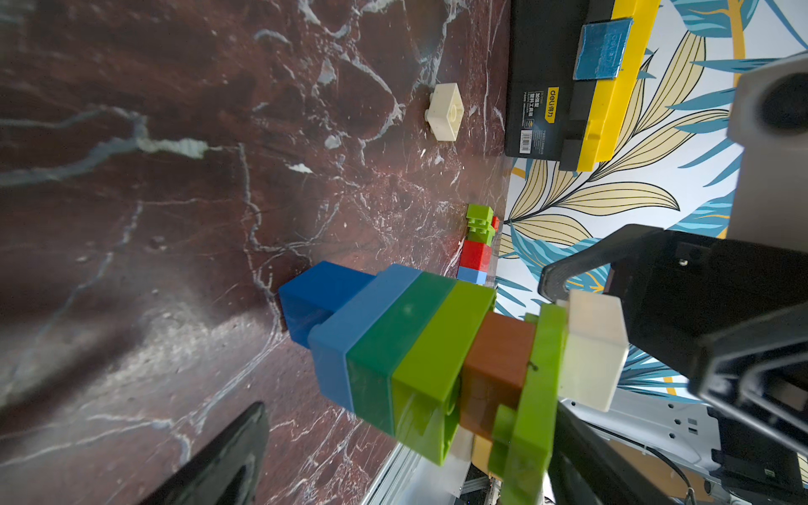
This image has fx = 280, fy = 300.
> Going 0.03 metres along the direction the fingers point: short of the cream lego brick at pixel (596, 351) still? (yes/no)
no
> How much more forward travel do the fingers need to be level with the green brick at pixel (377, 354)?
1.2 centimetres
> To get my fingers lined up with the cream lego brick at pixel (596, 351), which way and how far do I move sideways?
right 7.5 centimetres
